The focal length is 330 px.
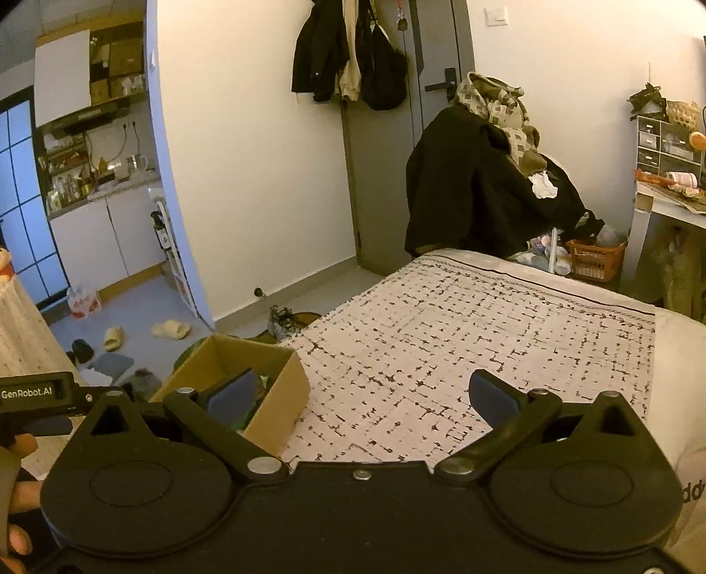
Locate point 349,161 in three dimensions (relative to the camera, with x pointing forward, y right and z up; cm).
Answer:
(172.7, -7.0, 71.2)

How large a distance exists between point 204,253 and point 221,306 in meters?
0.272

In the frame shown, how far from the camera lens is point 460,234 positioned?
0.798m

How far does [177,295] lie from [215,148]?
1.063 metres

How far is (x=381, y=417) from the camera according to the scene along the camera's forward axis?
0.422 meters

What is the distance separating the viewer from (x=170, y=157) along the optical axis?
3.604 feet

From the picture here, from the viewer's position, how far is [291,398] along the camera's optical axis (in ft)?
1.332

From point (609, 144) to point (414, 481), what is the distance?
3.912 feet

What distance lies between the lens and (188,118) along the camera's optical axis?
1090 mm

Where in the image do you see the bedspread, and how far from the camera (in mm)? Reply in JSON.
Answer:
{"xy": [486, 327], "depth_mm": 554}

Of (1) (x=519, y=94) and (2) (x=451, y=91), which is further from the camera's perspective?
(2) (x=451, y=91)

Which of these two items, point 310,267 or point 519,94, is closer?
point 519,94

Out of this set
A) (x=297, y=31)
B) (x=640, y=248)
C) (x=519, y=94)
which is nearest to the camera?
(x=640, y=248)

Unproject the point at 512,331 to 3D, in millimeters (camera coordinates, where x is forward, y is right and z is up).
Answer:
(531, 262, -71)

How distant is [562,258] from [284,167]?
127.4 cm

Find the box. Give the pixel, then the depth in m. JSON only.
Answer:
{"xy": [283, 398], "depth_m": 0.384}

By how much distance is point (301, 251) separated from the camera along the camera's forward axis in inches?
67.08

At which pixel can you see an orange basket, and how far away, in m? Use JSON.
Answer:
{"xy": [595, 258], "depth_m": 0.627}

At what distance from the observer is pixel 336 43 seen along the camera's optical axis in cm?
116.3

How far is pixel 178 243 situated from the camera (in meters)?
1.376
